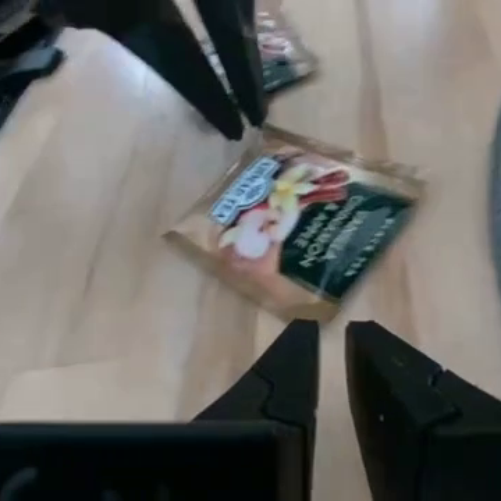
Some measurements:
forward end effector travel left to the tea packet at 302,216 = 6.2cm
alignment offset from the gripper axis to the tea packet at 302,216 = 0.6cm left / 1.0cm up
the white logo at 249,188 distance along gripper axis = 8.2cm
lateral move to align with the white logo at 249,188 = 2.7cm left
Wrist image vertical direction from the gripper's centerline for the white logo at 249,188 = up
